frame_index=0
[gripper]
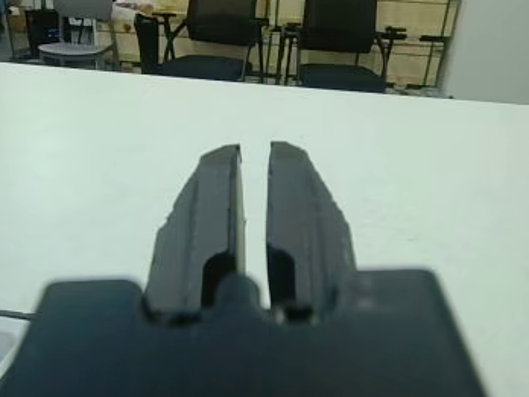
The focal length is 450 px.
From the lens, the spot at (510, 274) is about 10.1 inches away.
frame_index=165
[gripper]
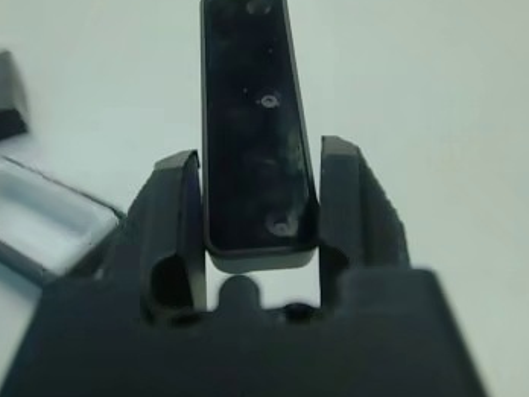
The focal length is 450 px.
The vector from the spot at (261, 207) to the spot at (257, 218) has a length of 0.1 inches.
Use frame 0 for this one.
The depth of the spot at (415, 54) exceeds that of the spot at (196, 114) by 86.9 inches.
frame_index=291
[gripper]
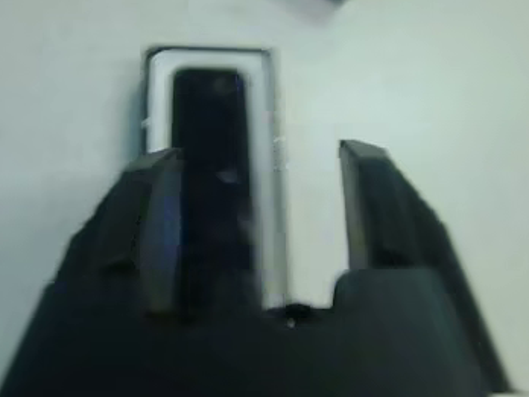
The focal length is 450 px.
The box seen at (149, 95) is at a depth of 6.1 inches.
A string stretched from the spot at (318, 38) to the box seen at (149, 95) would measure 3.3 inches.
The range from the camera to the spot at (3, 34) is 6.9 inches.
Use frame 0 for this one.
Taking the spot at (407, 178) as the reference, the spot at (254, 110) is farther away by 6.0 inches.
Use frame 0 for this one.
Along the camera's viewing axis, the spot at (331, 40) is 97.9 inches out.
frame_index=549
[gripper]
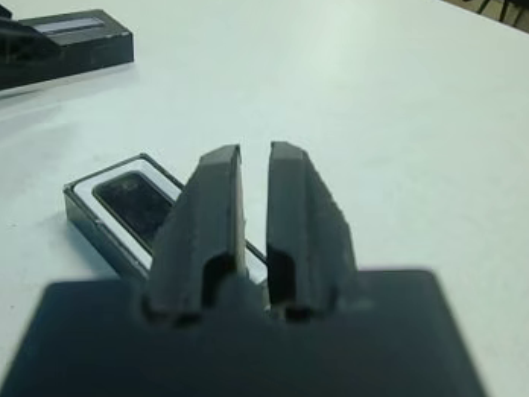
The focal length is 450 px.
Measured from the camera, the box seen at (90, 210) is 8.2 inches away.
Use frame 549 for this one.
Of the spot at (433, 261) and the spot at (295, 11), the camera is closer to the spot at (433, 261).
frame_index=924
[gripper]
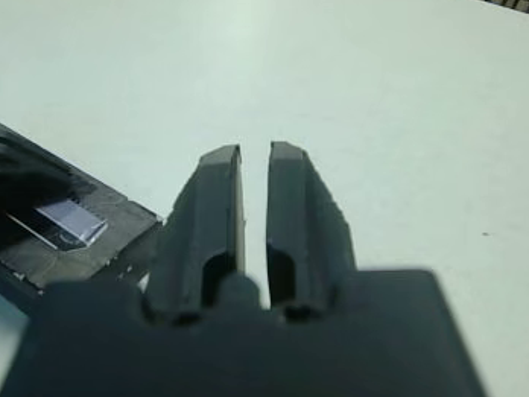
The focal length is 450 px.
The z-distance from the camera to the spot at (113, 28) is 14.5 inches.
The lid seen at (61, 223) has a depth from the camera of 7.2 inches.
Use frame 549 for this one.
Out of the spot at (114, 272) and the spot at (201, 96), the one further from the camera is the spot at (201, 96).
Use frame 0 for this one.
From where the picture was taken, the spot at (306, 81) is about 92.0 inches away.
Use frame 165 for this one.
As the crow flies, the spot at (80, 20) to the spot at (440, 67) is 14.3 inches.
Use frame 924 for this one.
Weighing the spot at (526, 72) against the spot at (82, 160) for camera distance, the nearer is the spot at (82, 160).
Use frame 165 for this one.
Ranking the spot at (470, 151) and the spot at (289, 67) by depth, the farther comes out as the spot at (470, 151).
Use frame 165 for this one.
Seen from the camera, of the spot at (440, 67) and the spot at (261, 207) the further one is the spot at (440, 67).
